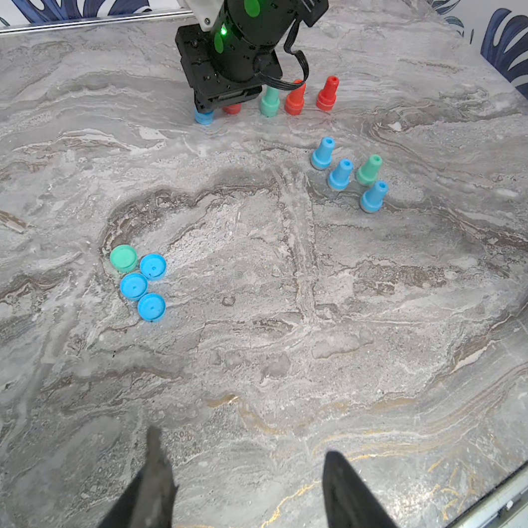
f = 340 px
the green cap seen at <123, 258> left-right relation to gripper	Left
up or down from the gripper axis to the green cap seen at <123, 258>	Down
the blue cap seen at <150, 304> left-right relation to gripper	Left
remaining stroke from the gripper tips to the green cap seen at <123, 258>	252 mm
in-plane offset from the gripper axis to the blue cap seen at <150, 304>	Left 94 mm, down 76 mm
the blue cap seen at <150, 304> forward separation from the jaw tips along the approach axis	218 mm
